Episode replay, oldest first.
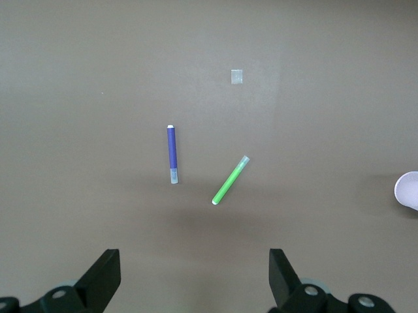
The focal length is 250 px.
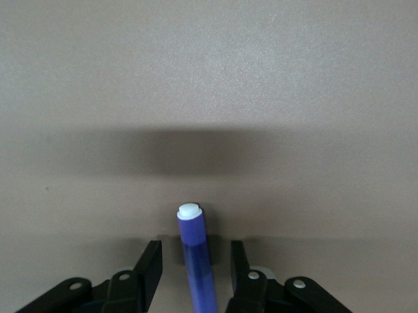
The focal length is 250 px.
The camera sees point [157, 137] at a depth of 14.8cm.
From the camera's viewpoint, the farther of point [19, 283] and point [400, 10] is point [19, 283].
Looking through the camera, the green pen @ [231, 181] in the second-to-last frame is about 56.6cm away.
